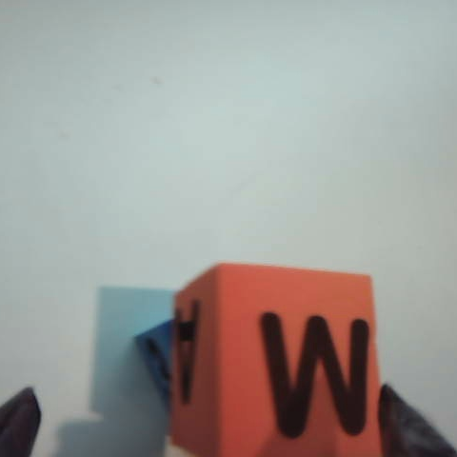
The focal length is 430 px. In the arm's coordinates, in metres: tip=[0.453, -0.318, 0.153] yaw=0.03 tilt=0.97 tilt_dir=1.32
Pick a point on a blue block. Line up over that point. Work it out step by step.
Blue block: at (157, 356)
Spot straight below the gripper: (130, 408)
Gap right in the picture ≈ 0.005 m
Gap up in the picture ≈ 0.019 m
Picture right, in the arm's axes = (cos(yaw), sin(yaw)) = (cos(0.03), sin(0.03)) = (1.000, 0.030)
Picture up, in the arm's axes = (-sin(yaw), cos(yaw)) = (-0.030, 1.000)
Move = gap right · picture right + gap up · picture up = 0.005 · (1.000, 0.030) + 0.019 · (-0.030, 1.000) = (0.004, 0.019) m
New position = tip + move = (0.453, -0.318) + (0.004, 0.019) = (0.457, -0.299) m
Distance to move = √(0.004² + 0.019²) = 0.019 m
Lined up before the move (within 0.02 m)? 0.019 < 0.02, so yes
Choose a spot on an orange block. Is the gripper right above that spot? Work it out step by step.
Orange block: at (278, 372)
Spot straight below the gripper: (130, 408)
Gap right in the picture ≈ 0.021 m
Gap up in the picture ≈ 0.008 m
Picture right, in the arm's axes = (cos(yaw), sin(yaw)) = (cos(0.03), sin(0.03)) = (1.000, 0.030)
Picture up, in the arm's axes = (-sin(yaw), cos(yaw)) = (-0.030, 1.000)
Move = gap right · picture right + gap up · picture up = 0.021 · (1.000, 0.030) + 0.008 · (-0.030, 1.000) = (0.021, 0.009) m
New position = tip + move = (0.453, -0.318) + (0.021, 0.009) = (0.474, -0.309) m
Distance to move = √(0.021² + 0.009²) = 0.023 m
Lined up (within 0.02 m)? 0.023 ≥ 0.02, so no
